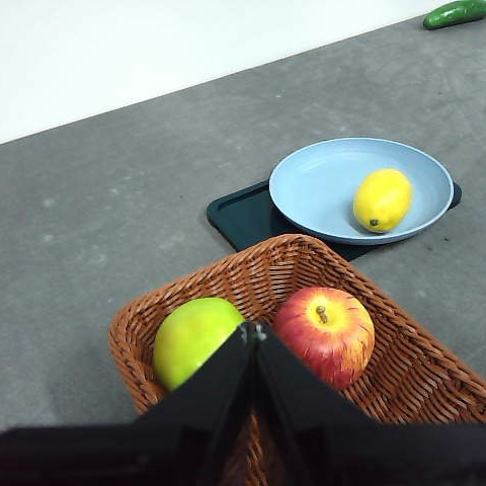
Were the photo reflected across its horizontal midline, where would the lemon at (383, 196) end up, left or right?
Answer:
right
Which side border of the image, right or left, has less space between it and the lemon?
Answer:
right
